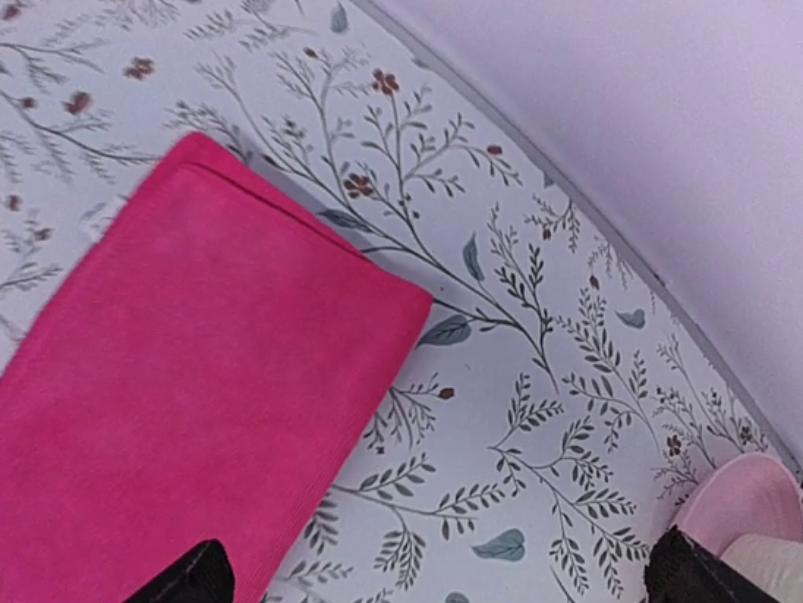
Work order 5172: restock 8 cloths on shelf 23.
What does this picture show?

A bright pink cloth lies on a white surface patterned with leafy sprigs and small reddish flowers, with dark gripper tips at the bottom edge and a pale pink and white object at the lower right.

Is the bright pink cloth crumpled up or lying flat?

Lying flat

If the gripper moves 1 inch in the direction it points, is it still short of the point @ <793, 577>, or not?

yes

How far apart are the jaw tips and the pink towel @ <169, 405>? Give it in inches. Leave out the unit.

6.0

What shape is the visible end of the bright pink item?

It is roughly rectangular, with straight sides and slightly rounded corners.

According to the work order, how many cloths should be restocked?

8 cloths

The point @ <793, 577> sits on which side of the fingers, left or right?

right

